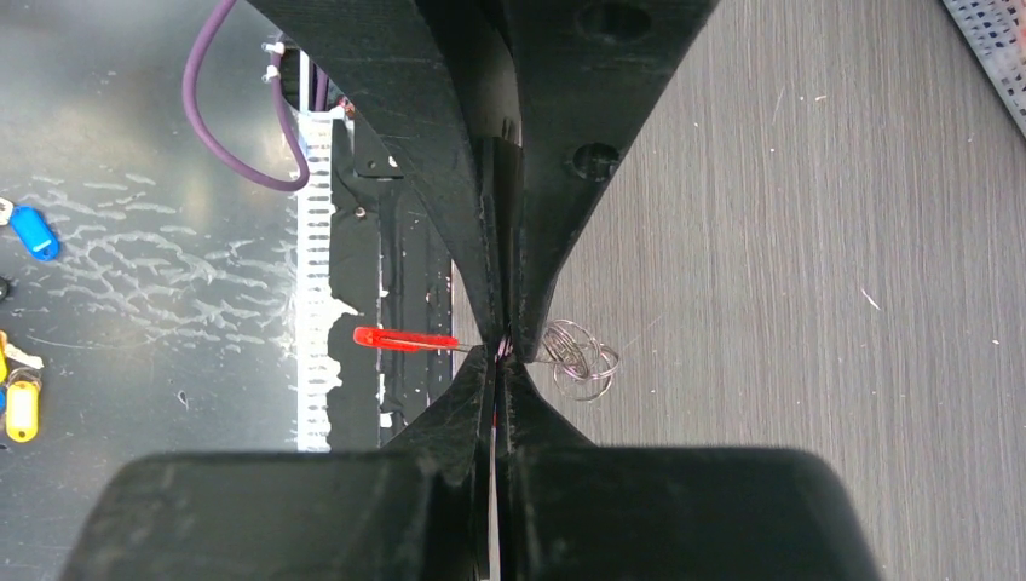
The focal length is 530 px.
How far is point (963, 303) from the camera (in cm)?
47.1
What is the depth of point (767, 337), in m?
0.46
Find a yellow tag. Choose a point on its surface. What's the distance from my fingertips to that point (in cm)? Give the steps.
Where the fingertips would meet: pixel (496, 360), depth ~ 14.9 cm
Yellow tag: pixel (23, 392), depth ~ 41.4 cm
Forward = object depth - fingertip depth = 41.4 - 14.9 = 26.5 cm
Right of the fingertips ~ -38.4 cm
Down from the fingertips ~ 5.9 cm
Straight-line distance = sqrt(forward**2 + right**2 + down**2) = sqrt(26.5**2 + (-38.4)**2 + 5.9**2) = 47.0 cm
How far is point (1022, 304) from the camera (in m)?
0.47
